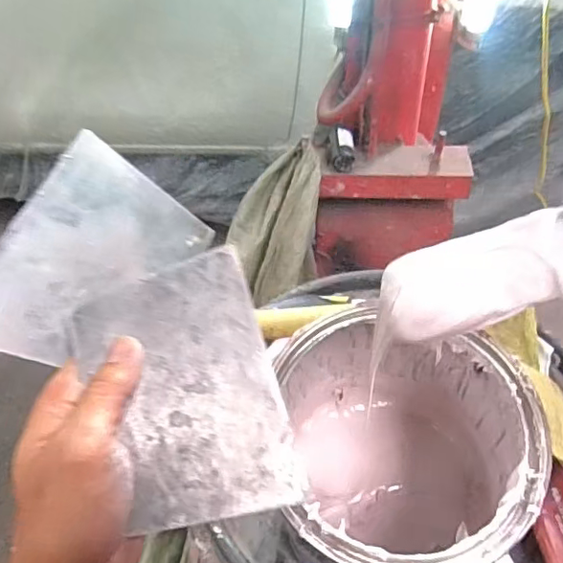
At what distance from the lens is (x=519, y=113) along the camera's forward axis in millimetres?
1353

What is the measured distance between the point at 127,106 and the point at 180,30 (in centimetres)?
28.2

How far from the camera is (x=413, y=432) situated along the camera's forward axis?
0.463 metres

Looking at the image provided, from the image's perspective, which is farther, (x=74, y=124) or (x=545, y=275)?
(x=74, y=124)

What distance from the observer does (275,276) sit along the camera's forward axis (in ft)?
2.565

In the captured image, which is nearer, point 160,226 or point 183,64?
point 160,226

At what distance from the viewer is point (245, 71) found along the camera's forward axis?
153.4cm

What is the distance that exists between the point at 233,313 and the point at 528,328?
1.295ft

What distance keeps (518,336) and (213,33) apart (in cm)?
122.2

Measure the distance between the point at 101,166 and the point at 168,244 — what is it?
61 millimetres

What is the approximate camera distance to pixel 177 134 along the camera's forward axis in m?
1.671

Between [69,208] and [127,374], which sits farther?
[69,208]

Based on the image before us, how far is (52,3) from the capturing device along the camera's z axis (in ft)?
4.482

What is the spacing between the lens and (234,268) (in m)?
0.309

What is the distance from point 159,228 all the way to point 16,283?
8.8cm

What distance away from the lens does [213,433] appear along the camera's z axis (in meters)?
0.272

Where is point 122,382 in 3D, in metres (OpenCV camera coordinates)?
(-0.073, 0.046, 0.248)

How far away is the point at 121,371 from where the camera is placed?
0.829 feet

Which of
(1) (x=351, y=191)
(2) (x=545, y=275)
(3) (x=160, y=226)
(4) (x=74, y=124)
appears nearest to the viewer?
(2) (x=545, y=275)

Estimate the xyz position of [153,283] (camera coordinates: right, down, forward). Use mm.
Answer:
(-68, 1, 289)

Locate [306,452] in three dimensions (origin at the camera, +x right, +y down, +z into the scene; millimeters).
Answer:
(21, 141, 445)

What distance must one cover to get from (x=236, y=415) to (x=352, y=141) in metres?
0.569

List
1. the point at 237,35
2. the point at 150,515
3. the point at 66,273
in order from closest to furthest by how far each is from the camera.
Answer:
the point at 150,515 < the point at 66,273 < the point at 237,35
